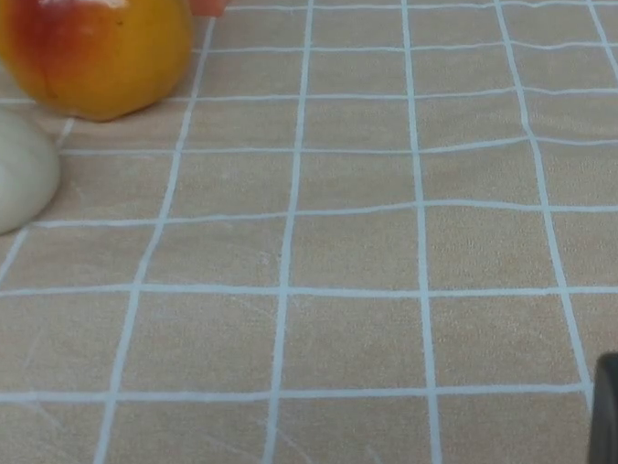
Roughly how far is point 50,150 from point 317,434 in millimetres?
152

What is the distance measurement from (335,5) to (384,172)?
0.134 metres

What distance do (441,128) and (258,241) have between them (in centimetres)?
9.5

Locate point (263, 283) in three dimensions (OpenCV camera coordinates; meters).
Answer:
(-0.015, 0.017, 0.284)

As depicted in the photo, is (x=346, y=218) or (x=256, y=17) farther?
(x=256, y=17)

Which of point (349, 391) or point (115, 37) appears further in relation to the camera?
point (115, 37)

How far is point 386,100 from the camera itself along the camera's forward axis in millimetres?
356

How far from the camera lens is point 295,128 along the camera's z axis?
34.6cm

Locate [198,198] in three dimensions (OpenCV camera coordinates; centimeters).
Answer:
(-4.1, -1.3, 31.9)

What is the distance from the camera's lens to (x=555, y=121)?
33.8 centimetres

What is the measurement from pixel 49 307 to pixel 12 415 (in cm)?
4.1

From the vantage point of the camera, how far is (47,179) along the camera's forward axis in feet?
1.022

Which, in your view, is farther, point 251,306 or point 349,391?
point 251,306

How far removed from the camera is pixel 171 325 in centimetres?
27.5

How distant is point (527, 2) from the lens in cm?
40.9

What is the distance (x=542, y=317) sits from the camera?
10.38 inches

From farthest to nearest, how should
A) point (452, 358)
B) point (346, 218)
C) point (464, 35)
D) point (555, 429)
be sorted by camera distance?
point (464, 35) → point (346, 218) → point (452, 358) → point (555, 429)

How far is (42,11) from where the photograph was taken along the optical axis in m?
0.317

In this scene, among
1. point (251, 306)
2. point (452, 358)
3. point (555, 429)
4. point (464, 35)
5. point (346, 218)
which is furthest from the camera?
point (464, 35)

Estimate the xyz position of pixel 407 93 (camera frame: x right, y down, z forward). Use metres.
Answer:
(0.043, -0.060, 0.358)

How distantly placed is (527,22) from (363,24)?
8.1 cm

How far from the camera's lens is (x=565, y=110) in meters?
0.343
